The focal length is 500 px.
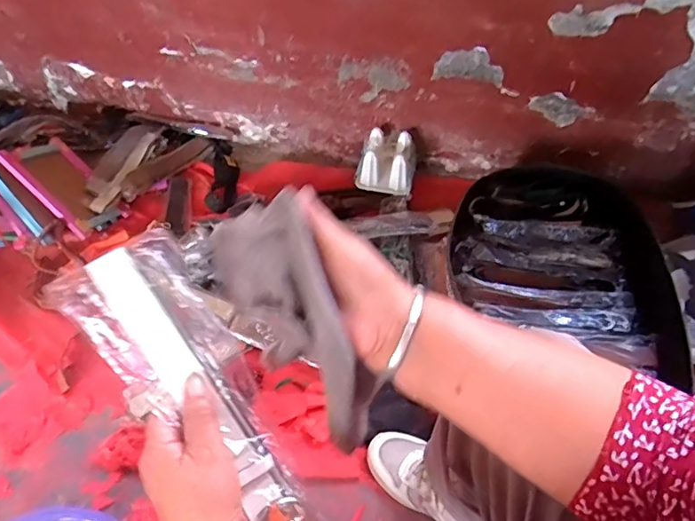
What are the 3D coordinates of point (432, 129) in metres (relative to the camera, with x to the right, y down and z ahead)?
(0.192, -0.295, 1.127)

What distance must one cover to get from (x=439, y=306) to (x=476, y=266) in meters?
0.58

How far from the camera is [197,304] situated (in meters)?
0.37

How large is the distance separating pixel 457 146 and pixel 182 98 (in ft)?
2.17

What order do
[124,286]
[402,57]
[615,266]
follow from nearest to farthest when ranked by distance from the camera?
[124,286]
[615,266]
[402,57]

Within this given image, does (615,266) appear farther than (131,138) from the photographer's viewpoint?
No

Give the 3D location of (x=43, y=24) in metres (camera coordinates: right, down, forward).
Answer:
(-0.684, -0.531, 1.127)

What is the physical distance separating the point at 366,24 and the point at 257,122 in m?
0.37

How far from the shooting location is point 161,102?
121.6 cm

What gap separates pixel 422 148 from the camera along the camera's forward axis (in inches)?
46.18

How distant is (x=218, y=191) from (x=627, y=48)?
33.66 inches

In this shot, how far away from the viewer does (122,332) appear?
348 millimetres

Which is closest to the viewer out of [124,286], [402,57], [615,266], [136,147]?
[124,286]

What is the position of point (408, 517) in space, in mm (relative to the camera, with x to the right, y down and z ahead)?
(94, 391, 766)

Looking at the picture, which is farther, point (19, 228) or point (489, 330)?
point (19, 228)

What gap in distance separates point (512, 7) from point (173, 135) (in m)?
0.82

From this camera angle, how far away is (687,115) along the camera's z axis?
95.1 centimetres

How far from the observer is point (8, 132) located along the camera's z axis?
110.0cm

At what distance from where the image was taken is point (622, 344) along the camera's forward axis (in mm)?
802

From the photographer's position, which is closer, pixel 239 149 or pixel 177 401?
pixel 177 401

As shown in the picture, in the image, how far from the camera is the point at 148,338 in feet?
1.16

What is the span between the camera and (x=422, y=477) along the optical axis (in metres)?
0.72

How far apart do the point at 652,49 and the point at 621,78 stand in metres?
0.07
